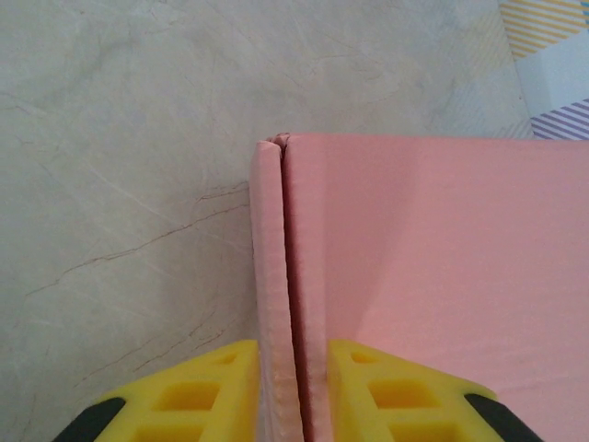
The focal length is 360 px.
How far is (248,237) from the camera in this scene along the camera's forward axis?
0.133 meters

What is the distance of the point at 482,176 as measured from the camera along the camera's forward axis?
0.141 m

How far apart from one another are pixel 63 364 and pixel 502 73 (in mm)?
506

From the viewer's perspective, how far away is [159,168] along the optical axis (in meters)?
0.115

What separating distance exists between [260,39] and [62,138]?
97mm

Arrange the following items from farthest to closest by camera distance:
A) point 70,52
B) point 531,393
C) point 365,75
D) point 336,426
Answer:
point 365,75 → point 531,393 → point 70,52 → point 336,426

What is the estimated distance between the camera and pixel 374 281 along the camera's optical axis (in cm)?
11.1

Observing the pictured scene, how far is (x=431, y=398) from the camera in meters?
0.065

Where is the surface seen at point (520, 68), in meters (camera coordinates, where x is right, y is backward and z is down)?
(0.344, -0.532, -0.229)

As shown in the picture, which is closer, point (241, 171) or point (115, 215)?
point (115, 215)

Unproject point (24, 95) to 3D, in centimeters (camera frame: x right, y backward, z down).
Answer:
(-6.9, -9.4, -3.3)

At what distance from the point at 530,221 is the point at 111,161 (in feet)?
0.511

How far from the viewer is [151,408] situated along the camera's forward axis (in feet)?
0.201

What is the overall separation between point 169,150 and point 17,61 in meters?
0.045

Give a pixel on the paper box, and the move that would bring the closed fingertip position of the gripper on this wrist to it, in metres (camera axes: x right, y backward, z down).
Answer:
(433, 275), offset (0.048, -0.029, -0.017)

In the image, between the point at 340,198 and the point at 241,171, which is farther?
the point at 241,171

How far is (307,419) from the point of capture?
92 mm

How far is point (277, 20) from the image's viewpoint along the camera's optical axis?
0.551ft
